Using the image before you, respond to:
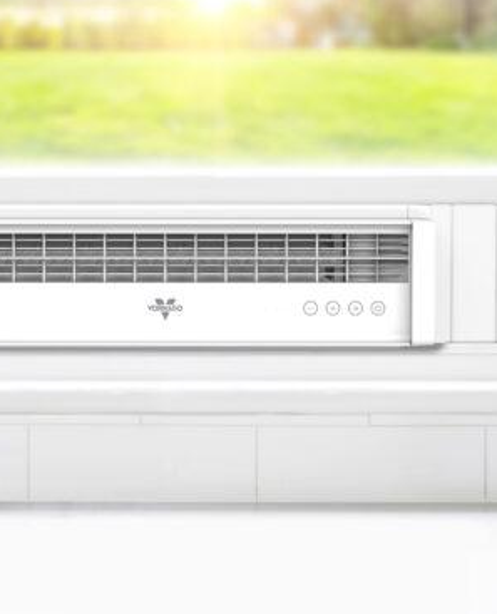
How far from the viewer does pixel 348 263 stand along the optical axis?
1495 mm

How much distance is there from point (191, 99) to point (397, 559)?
0.75 m

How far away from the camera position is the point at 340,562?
47.1 inches

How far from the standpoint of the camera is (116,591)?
1.11m

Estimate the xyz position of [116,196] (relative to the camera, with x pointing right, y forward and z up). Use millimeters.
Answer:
(-198, 1545, 167)

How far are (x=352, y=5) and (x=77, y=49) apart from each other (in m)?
0.43

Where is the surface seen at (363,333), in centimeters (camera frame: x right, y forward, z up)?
(17, 151, -4)

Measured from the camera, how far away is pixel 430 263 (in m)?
1.48

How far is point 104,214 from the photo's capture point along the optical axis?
1.51 meters

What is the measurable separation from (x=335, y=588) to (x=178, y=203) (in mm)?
658

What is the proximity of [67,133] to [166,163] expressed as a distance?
16 cm

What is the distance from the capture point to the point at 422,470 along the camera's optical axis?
146 cm

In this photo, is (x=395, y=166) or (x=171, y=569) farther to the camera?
(x=395, y=166)

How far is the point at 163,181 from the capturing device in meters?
1.54

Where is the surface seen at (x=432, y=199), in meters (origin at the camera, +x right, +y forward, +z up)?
(0.28, 1.51, 0.16)

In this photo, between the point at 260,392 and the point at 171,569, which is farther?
the point at 260,392

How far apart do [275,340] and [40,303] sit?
1.14 feet

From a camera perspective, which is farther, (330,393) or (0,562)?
(330,393)

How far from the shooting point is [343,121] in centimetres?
155

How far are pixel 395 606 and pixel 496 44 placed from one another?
0.88 meters

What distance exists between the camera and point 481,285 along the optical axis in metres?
1.52
